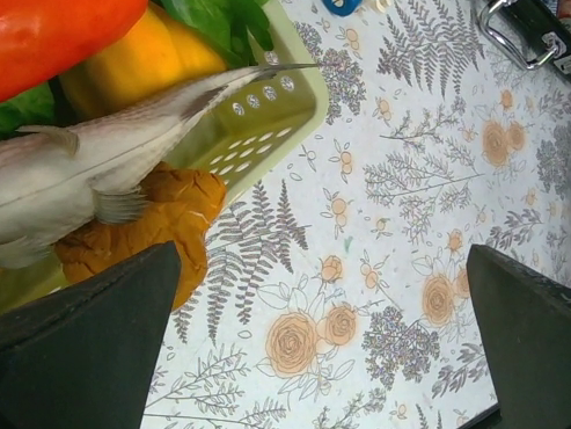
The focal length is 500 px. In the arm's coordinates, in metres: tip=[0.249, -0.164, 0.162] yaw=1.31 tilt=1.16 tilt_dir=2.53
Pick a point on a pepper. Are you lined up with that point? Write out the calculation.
Pepper: at (162, 56)
Where the gripper would land if lowered straight down: (145, 263)
Error right in the image ≈ -0.025 m, ignoring height (the point only appears right of the landing spot because of the viewpoint)
Error up in the image ≈ 0.083 m
Image right, in the arm's axes = (cos(yaw), sin(yaw)) = (cos(1.31), sin(1.31)) = (0.258, 0.966)
Image up, in the arm's axes = (-sin(yaw), cos(yaw)) = (-0.966, 0.258)
Move = error right × image right + error up × image up = -0.025 × (0.258, 0.966) + 0.083 × (-0.966, 0.258) = (-0.087, -0.003) m
Goal = tip + move = (0.249, -0.164) + (-0.087, -0.003) = (0.162, -0.167) m
Length of the move = √((-0.087)² + (-0.003)²) = 0.087 m
Lined up (within 0.02 m)? 0.087 ≥ 0.02, so no
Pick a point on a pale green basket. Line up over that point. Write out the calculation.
Pale green basket: at (261, 123)
Where the gripper would land if lowered straight down: (145, 263)
Error right in the image ≈ 0.046 m
Error up in the image ≈ 0.077 m
Image right, in the arm's axes = (cos(yaw), sin(yaw)) = (cos(1.31), sin(1.31)) = (0.258, 0.966)
Image up, in the arm's axes = (-sin(yaw), cos(yaw)) = (-0.966, 0.258)
Move = error right × image right + error up × image up = 0.046 × (0.258, 0.966) + 0.077 × (-0.966, 0.258) = (-0.063, 0.064) m
Goal = tip + move = (0.249, -0.164) + (-0.063, 0.064) = (0.186, -0.100) m
Length of the move = √((-0.063)² + 0.064²) = 0.090 m
Lined up to begin with (within 0.02 m)? 0.090 ≥ 0.02, so no
